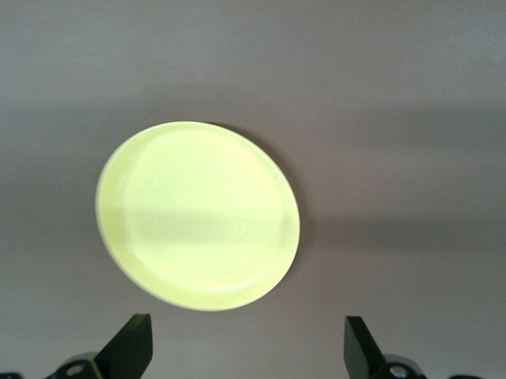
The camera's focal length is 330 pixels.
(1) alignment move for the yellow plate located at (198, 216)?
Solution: left 5.7 cm; up 3.2 cm
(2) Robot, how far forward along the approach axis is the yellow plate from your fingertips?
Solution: 14.7 cm
